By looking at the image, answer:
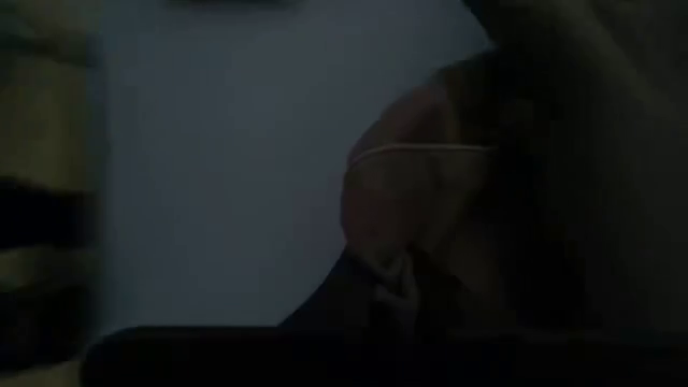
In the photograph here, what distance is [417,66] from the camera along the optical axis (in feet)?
0.829

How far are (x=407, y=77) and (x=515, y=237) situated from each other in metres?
0.132

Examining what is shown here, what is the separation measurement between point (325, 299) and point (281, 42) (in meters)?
0.261

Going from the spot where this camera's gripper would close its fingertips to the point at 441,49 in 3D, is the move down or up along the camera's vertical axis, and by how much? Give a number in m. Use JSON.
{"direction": "up", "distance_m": 0.123}

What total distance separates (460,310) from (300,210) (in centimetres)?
20.0

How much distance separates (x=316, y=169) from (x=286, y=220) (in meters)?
0.044

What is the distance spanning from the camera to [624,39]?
0.616ft

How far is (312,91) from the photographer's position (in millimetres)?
269

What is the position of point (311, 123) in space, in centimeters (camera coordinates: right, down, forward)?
(-2.6, -5.5, 26.5)

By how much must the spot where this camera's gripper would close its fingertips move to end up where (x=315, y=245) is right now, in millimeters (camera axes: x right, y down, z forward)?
(-32, 18, 141)

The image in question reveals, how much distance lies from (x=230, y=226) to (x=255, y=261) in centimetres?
3.5

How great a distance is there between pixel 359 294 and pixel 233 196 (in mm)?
221

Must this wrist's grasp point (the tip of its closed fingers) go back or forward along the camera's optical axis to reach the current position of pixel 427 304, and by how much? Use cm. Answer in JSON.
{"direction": "back", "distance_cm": 4.0}

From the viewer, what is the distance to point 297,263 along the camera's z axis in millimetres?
252

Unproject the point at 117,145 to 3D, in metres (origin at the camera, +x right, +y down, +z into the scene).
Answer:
(-0.201, -0.044, 0.305)

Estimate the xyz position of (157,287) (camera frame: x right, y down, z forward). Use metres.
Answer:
(-0.150, 0.074, 0.276)

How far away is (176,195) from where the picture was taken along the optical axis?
284 millimetres

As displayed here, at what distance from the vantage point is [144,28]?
31.6 cm

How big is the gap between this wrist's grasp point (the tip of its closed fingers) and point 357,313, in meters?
0.046

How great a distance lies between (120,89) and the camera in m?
0.312

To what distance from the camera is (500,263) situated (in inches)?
8.10

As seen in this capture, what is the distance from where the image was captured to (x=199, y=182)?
11.05 inches
